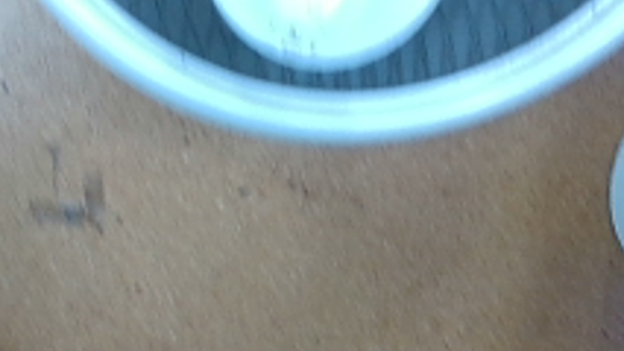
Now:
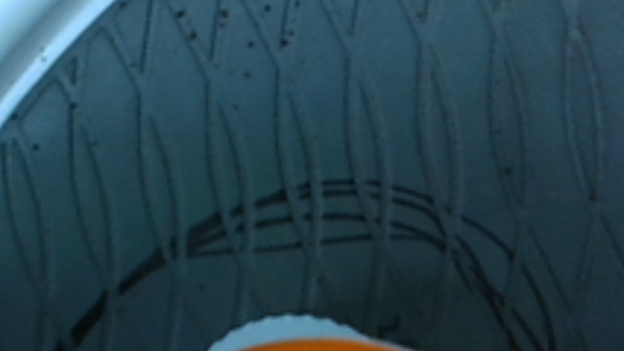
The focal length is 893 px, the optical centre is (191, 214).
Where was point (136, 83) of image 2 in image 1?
out of view
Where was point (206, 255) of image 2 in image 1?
out of view
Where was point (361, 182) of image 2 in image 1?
out of view
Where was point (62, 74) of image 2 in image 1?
out of view
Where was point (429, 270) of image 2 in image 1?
out of view
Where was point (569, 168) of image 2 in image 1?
out of view
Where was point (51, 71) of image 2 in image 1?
out of view
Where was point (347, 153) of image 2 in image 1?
out of view
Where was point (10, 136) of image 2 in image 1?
out of view
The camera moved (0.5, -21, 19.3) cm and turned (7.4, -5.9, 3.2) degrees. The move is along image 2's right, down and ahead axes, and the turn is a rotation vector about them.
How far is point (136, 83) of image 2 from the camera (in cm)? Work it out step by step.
In image 1: out of view, so can't triangulate
Estimated depth ≈ 12.9 cm
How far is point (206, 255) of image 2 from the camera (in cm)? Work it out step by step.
In image 1: out of view, so can't triangulate
Estimated depth ≈ 13.1 cm
